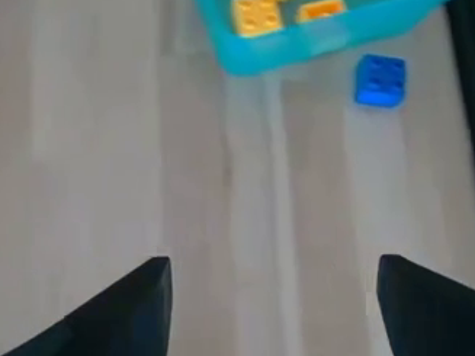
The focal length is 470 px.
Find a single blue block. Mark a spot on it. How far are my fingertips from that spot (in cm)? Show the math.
Where the fingertips would meet: pixel (270, 284), depth ≈ 10.9 cm
Single blue block: pixel (381, 80), depth ≈ 35.0 cm
Ahead = object depth − fingertip depth = 35.0 − 10.9 = 24.1 cm
Right of the fingertips ≈ 10.6 cm
Down from the fingertips ≈ -11.1 cm
Distance = √(ahead² + right² + down²) = √(24.1² + 10.6² + (-11.1)²) = 28.6 cm
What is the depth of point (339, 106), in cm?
36.9
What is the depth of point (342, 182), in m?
0.355
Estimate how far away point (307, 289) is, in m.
0.334
